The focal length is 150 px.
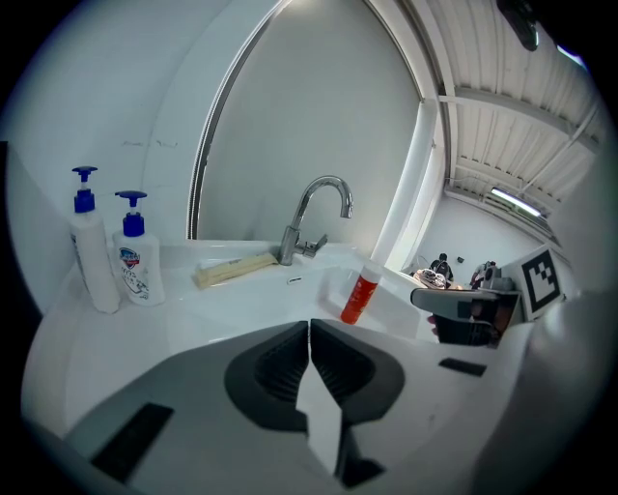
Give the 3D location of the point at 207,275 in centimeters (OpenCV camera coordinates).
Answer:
(-20.4, 5.4, 25.5)

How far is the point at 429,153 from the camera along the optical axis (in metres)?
1.067

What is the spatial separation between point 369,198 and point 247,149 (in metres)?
0.850

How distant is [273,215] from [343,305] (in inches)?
16.95

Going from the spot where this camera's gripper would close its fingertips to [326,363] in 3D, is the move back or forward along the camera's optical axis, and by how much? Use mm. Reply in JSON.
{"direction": "back", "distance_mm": 25}

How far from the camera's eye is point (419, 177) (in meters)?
1.117

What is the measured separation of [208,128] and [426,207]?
2.573 m

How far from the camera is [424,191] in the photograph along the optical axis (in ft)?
5.917

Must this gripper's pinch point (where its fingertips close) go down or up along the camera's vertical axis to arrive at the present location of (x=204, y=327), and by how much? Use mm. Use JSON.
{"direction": "down", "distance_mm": 107}

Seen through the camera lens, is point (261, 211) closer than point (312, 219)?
Yes

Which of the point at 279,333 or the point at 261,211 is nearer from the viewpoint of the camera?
the point at 279,333

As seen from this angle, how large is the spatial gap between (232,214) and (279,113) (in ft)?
1.221

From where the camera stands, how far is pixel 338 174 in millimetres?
667

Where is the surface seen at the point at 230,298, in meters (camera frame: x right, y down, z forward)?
(-0.162, 0.103, 0.270)

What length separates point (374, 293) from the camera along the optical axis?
50.5 cm

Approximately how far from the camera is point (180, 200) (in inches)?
9.63

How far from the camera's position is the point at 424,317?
359 mm

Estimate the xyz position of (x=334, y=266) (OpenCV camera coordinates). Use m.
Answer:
(0.091, 0.066, 0.516)

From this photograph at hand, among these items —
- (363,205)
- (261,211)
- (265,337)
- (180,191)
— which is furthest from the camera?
(363,205)

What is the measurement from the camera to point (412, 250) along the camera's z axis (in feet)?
7.737

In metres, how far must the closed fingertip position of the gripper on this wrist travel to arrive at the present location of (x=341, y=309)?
0.432

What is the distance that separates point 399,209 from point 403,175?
13.53 inches

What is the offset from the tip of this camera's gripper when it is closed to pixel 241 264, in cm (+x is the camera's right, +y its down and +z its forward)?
(-15.9, -1.7, 20.1)

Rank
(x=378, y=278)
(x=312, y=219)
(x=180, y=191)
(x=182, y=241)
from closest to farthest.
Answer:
(x=180, y=191) → (x=182, y=241) → (x=378, y=278) → (x=312, y=219)

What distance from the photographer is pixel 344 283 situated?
0.571 metres

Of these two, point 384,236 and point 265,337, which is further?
point 384,236

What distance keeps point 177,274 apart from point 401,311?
63.2cm
